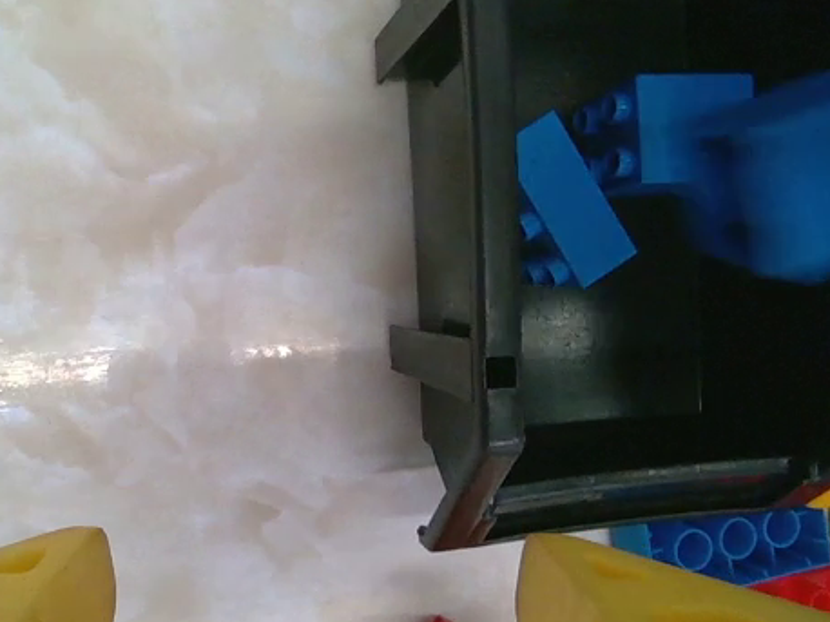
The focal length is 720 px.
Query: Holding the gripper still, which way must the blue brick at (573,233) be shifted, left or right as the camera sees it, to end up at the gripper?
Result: Left.
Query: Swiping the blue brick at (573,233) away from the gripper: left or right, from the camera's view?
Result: Right.
